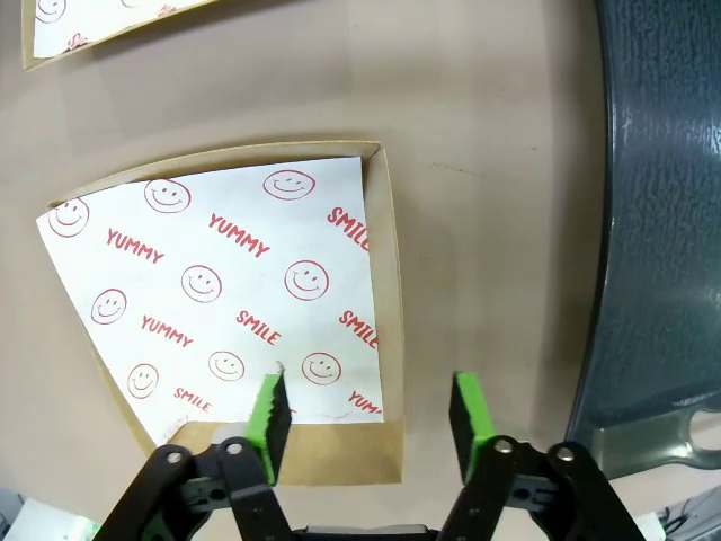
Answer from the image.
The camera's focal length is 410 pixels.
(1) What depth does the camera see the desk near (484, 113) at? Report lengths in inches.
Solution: 5.3 in
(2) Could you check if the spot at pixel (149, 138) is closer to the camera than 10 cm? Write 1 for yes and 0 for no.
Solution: 0
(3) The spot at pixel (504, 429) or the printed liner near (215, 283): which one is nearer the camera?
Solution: the printed liner near (215, 283)
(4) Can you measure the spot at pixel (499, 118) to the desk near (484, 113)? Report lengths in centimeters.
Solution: 0.6 cm
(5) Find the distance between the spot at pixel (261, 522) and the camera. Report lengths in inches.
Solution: 2.8 in
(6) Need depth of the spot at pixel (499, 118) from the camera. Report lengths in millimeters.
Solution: 136 mm
